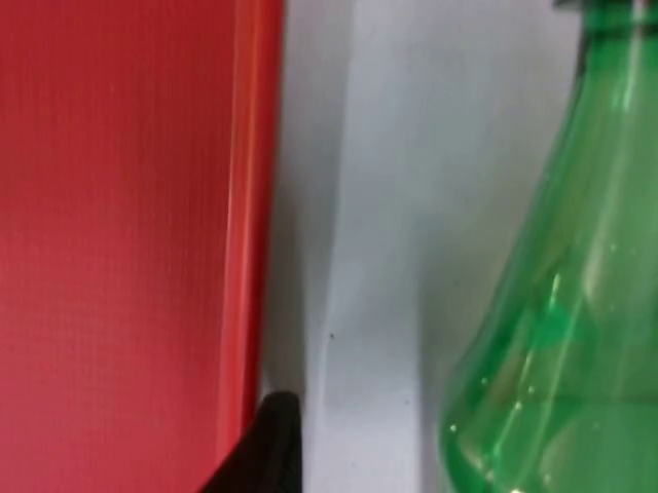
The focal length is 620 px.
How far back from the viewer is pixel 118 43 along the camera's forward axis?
0.113m

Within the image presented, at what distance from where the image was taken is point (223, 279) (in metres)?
0.122

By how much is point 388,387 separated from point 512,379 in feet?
0.082

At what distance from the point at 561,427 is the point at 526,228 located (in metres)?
0.036

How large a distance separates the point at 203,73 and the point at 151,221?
0.030 meters

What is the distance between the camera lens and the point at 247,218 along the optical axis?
0.385 ft

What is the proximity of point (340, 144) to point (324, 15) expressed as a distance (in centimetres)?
2.2

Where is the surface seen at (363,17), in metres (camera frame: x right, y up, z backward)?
(0.006, 0.043, -0.110)

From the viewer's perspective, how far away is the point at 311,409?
13.1 cm

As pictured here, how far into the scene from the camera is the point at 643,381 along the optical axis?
11.0cm

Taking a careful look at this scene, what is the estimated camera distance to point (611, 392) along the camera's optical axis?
11.1cm

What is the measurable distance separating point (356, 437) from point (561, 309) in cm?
5.0

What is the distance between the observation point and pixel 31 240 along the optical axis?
4.95 inches

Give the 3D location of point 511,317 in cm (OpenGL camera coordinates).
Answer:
(3.3, -1.0, -11.4)

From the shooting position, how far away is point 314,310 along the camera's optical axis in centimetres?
12.5

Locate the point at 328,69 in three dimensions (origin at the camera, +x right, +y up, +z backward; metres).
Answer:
(0.000, 0.035, -0.113)

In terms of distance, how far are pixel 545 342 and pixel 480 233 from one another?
2.3 cm

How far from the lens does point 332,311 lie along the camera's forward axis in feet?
0.410
